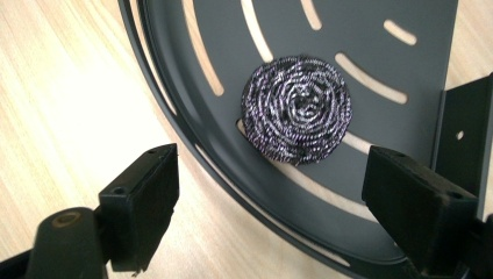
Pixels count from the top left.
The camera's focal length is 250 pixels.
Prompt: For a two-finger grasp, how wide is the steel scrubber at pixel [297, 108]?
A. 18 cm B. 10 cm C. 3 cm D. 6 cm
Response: D

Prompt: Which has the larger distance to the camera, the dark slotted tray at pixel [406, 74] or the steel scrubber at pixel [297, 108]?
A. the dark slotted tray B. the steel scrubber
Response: A

